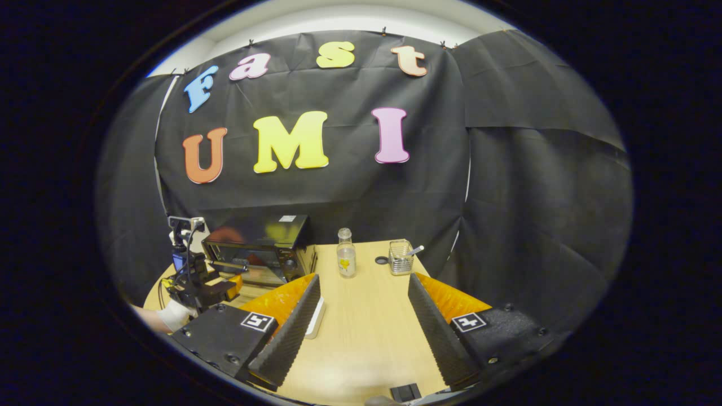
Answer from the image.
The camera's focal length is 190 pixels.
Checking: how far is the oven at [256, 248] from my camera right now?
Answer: approximately 41.0 cm
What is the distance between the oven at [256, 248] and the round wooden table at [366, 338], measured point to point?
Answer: approximately 37.5 cm
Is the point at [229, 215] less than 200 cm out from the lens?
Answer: yes
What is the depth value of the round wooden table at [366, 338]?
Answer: approximately 31.5 cm
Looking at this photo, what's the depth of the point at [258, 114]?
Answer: approximately 63.9 cm
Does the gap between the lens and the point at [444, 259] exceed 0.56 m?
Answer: yes
